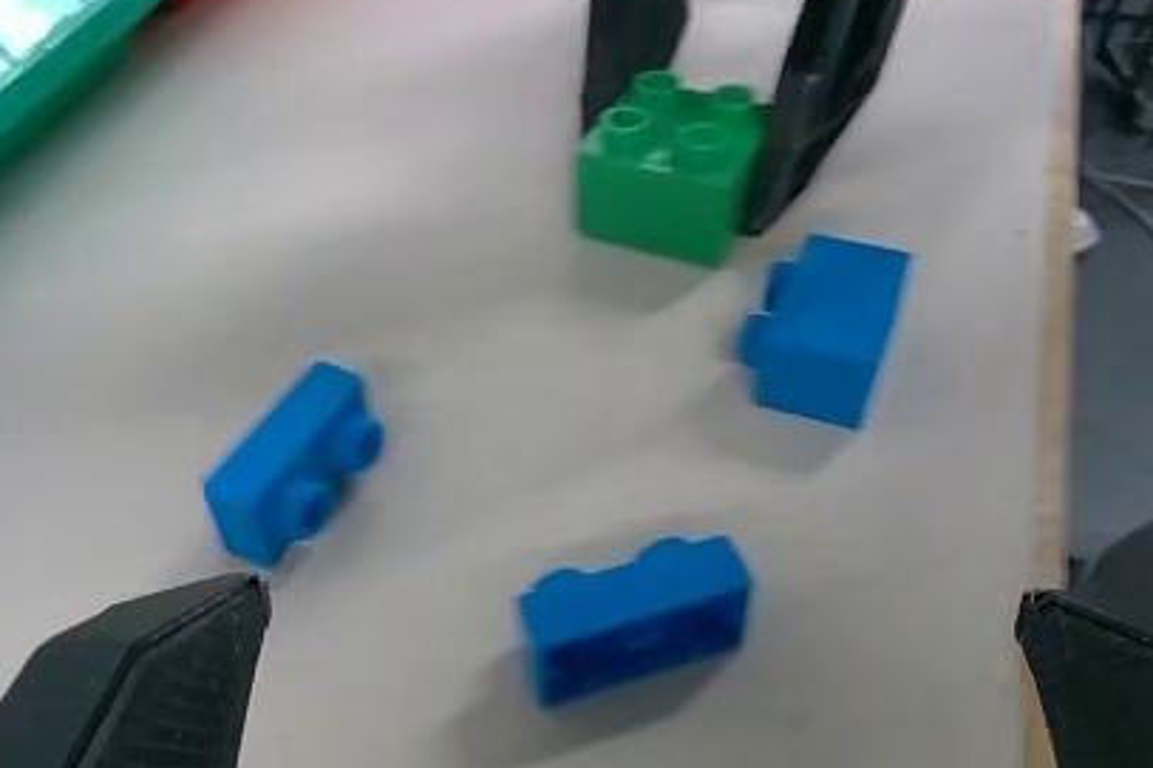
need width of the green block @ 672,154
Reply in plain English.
To fit around the green block @ 672,154, the fingers should spread 1.3 in.
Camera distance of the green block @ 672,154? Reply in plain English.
In camera coordinates, the green block @ 672,154 has a depth of 8.5 in.
